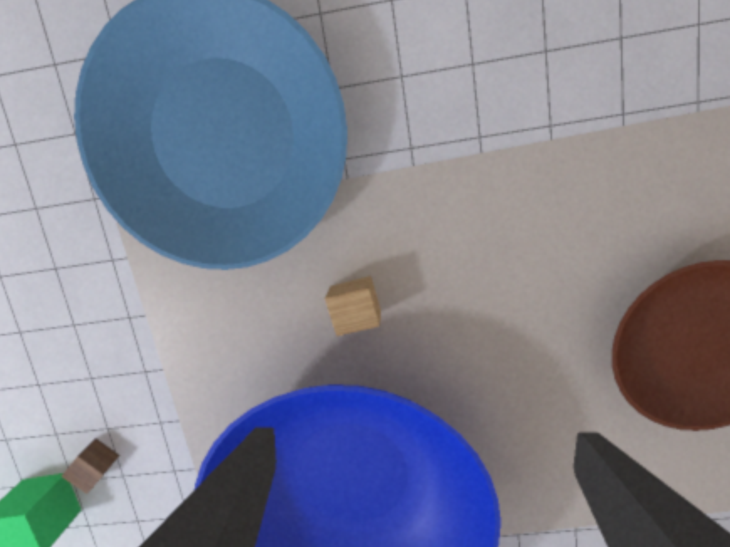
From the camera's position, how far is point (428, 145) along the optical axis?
0.28m

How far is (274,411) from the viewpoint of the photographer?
0.30 meters

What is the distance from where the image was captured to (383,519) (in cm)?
34.5

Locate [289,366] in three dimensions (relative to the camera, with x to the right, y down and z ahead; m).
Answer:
(-0.049, 0.060, 0.323)

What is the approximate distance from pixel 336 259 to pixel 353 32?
12.6 cm

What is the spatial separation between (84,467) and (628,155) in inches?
15.24

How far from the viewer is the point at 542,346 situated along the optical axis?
0.31 meters

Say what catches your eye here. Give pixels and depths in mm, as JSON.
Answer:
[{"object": "block", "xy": [353, 306], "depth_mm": 283}, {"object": "plate", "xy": [210, 125], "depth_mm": 281}, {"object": "bowl", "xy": [365, 515], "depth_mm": 346}]

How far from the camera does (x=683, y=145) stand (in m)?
0.27

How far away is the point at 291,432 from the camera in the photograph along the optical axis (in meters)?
0.33

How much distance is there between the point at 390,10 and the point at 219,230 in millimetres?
153

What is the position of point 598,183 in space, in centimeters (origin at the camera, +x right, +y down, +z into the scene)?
(13.1, -5.1, 28.1)

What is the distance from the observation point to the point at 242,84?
274 mm

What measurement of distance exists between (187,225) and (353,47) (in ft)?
0.45

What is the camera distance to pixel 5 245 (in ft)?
1.03
